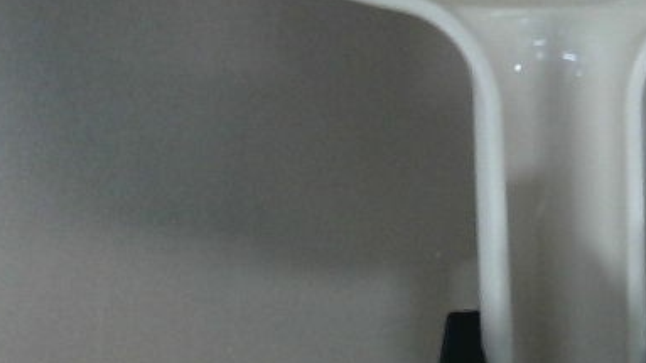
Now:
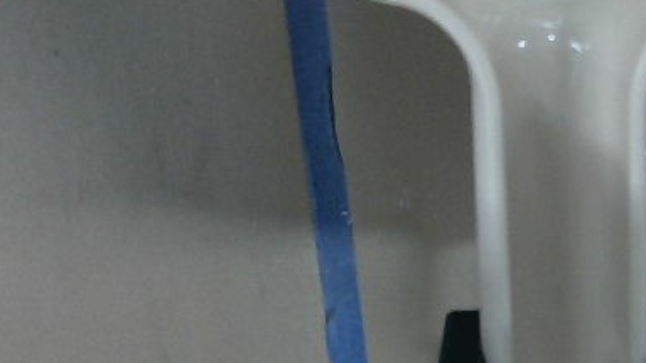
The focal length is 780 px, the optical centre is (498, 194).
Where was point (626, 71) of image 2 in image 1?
moved
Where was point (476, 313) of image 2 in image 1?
on the gripper
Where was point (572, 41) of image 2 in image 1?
moved
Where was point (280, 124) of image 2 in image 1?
out of view
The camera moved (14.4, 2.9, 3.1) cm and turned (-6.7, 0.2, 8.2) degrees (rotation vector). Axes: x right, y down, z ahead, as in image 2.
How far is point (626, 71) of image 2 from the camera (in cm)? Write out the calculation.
Same point in image 1: it moved, so can't triangulate
Depth by eye ~ 13.9 cm
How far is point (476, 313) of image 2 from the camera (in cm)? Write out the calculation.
Same point in image 1: it moves with the camera, so can't triangulate
Depth by eye ~ 14.9 cm
